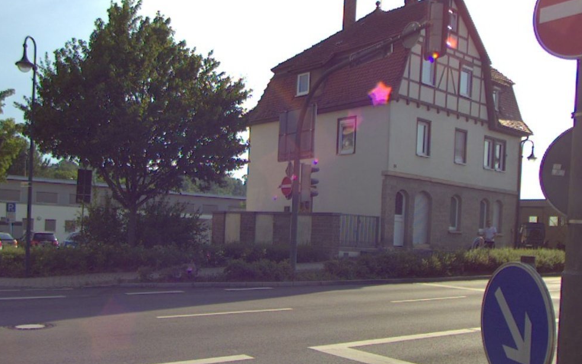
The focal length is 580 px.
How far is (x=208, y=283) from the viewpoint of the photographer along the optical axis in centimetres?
1525

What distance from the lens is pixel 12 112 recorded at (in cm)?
2226

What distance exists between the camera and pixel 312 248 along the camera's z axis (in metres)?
22.1

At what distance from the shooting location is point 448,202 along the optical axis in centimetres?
2852

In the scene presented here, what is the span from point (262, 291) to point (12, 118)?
46.4 ft

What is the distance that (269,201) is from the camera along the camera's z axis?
96.8ft

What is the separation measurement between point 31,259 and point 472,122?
21089mm

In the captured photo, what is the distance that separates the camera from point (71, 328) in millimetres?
7993

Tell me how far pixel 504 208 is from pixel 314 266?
1632cm

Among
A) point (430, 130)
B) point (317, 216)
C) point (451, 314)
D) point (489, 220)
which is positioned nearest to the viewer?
point (451, 314)

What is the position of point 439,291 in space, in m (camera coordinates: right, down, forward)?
(3.79, 2.72, 15.36)

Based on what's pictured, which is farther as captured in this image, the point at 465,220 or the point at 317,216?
the point at 465,220

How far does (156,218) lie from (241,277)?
687 centimetres

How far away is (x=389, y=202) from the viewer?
81.5 feet

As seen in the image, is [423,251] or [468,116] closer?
[423,251]

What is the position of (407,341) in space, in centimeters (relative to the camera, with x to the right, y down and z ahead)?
(155, 207, 793)

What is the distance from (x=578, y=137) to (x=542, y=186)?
36cm

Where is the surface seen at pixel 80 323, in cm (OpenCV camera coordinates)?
(-321, 207, 849)

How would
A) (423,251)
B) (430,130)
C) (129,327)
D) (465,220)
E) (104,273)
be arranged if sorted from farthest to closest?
(465,220)
(430,130)
(423,251)
(104,273)
(129,327)

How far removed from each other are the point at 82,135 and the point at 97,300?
9.93 m

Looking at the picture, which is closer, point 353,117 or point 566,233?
point 566,233

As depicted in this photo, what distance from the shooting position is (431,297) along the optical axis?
45.4 feet

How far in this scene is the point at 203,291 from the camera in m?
13.5
